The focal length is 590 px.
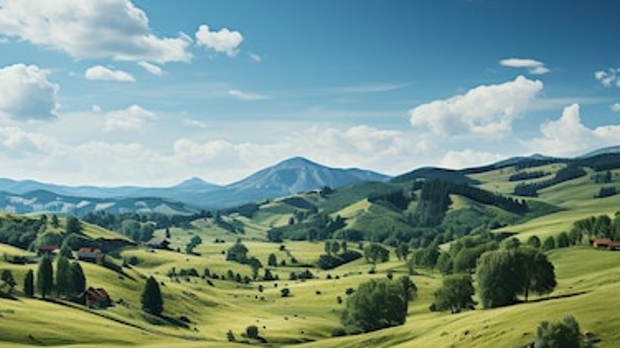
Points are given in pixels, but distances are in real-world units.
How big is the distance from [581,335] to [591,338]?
37.4 inches

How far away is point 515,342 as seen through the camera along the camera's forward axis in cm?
6659

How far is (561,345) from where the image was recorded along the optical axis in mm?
59900

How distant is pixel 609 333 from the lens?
212 feet

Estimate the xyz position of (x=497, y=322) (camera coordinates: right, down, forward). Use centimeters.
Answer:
(2348, 1897, 7710)

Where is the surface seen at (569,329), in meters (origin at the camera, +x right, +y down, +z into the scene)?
(25.64, 15.59, 61.36)

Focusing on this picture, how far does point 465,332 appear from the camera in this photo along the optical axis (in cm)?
7690

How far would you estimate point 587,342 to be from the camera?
63475mm

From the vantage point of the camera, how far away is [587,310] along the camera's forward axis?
2879 inches

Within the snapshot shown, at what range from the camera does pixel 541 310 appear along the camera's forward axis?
7595 cm

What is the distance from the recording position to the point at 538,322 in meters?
70.1

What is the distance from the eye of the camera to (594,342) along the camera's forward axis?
6365cm

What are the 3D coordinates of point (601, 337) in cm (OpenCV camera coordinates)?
(2998, 1713, 6431)
